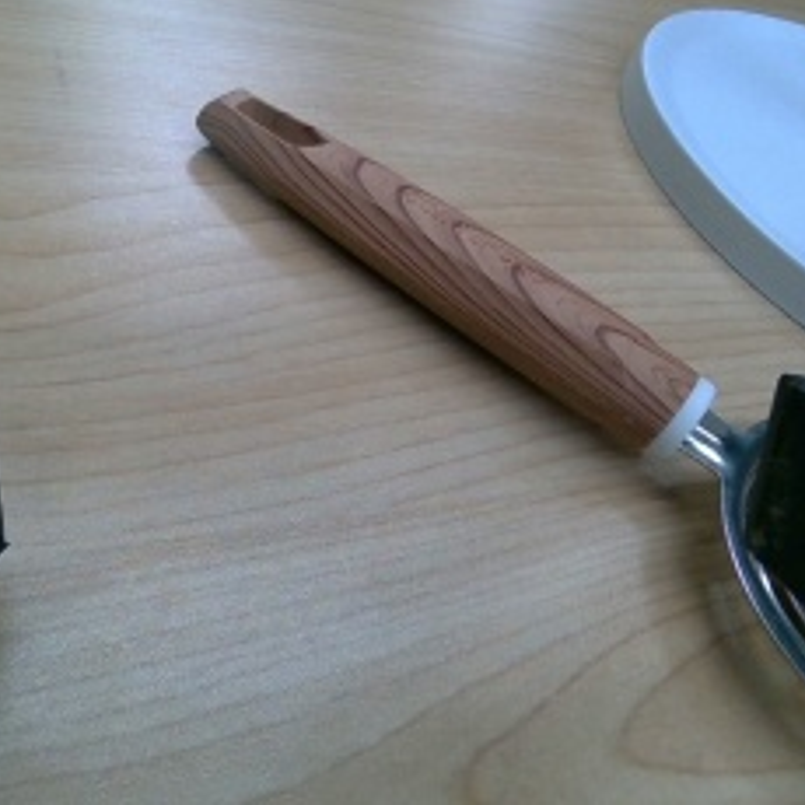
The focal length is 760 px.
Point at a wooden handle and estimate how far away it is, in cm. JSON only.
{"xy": [509, 302], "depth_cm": 14.7}
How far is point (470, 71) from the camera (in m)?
0.236
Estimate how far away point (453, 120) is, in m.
0.215
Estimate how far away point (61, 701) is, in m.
0.100
